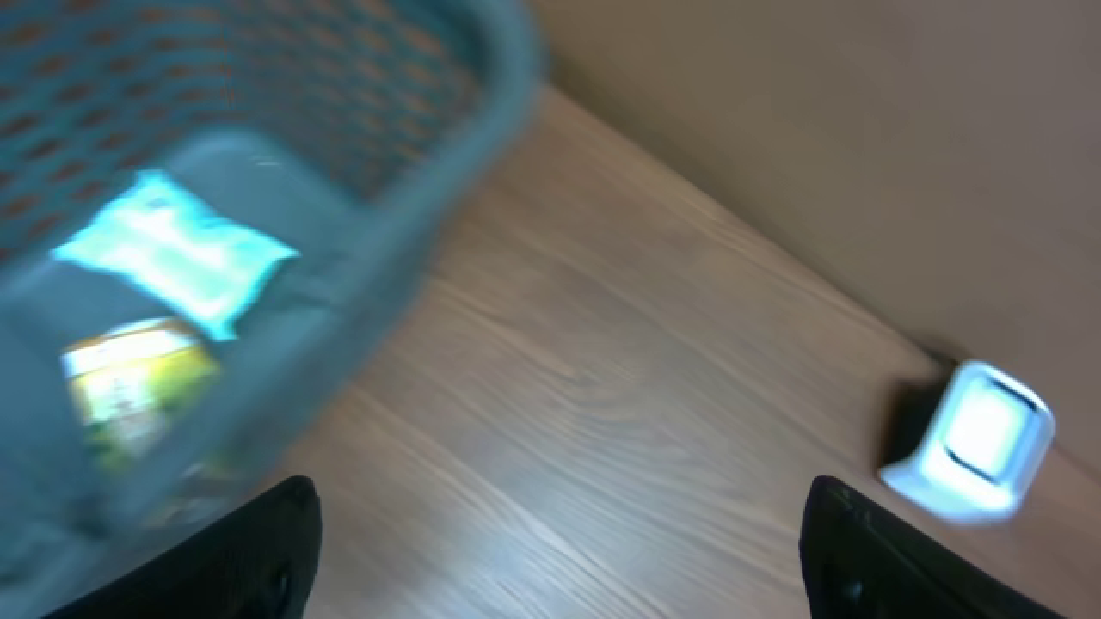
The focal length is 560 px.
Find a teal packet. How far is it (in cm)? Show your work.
Location: (196, 258)
Endpoints: (101, 210), (253, 300)
Size in pixels = √((253 - 101)² + (300 - 210)²) = 177 px
Actual size ≈ 13.4 cm
Depth = focal length · actual size / size in pixels = 560 · 13.4 / 177 = 42.4 cm
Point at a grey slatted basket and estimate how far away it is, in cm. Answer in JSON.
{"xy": [327, 110], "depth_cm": 39.0}
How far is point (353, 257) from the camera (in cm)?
20.0
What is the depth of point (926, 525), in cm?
52.8
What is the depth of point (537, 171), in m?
0.562
